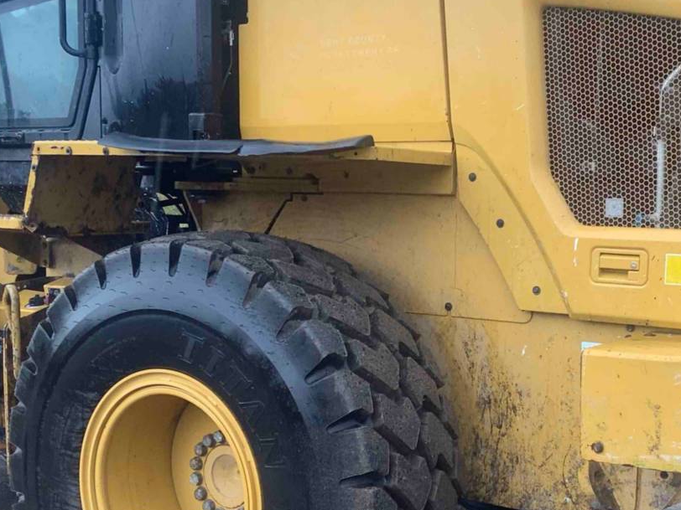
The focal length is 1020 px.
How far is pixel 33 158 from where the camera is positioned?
341 cm

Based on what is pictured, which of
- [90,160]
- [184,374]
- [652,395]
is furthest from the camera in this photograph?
[90,160]

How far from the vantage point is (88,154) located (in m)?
3.17

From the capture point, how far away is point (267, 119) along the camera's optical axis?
329 centimetres

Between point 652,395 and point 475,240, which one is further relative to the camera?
point 475,240

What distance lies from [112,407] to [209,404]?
0.39 metres

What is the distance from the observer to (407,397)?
2702 mm

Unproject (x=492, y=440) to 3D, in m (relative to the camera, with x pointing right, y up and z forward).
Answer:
(0.44, -0.54, 2.91)

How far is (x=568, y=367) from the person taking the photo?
2.75m

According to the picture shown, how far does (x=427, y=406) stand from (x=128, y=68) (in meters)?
1.60

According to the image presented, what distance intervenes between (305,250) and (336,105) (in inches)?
18.3

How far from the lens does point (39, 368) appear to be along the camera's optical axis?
3.23 meters

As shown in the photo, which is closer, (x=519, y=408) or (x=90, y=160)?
(x=519, y=408)

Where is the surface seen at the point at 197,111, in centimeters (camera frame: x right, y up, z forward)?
(-45, 45, 329)

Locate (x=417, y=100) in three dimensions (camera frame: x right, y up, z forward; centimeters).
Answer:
(22, 45, 297)

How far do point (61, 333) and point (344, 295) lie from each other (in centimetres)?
92

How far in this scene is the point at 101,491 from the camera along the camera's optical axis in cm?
315

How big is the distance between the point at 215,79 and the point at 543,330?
1.32 m

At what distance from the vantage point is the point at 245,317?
274cm

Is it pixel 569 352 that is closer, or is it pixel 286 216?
pixel 569 352

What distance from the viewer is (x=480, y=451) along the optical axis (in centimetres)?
294

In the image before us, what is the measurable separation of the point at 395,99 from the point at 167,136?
0.82 meters

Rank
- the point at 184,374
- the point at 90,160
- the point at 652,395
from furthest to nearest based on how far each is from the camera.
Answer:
the point at 90,160, the point at 184,374, the point at 652,395
